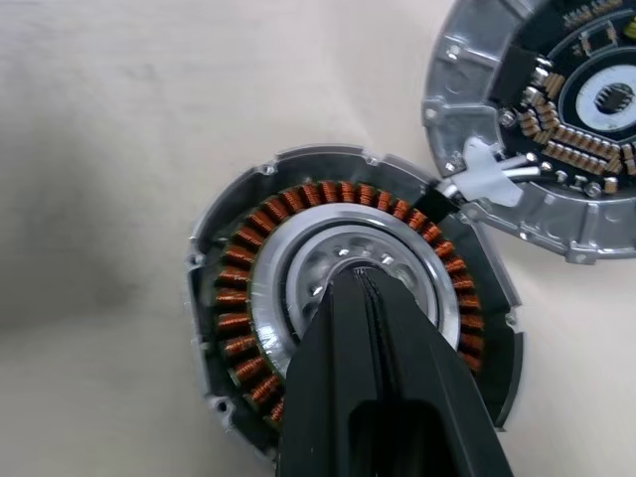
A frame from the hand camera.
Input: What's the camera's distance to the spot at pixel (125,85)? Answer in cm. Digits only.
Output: 13.9
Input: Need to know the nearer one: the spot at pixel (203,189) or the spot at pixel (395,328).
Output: spot at pixel (395,328)
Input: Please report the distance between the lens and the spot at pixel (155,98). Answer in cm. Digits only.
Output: 14.0
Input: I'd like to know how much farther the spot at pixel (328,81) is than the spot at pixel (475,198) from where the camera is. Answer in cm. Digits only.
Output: 5.0
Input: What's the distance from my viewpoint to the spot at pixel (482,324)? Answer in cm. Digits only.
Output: 11.3
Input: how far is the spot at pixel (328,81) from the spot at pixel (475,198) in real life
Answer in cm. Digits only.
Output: 8.6
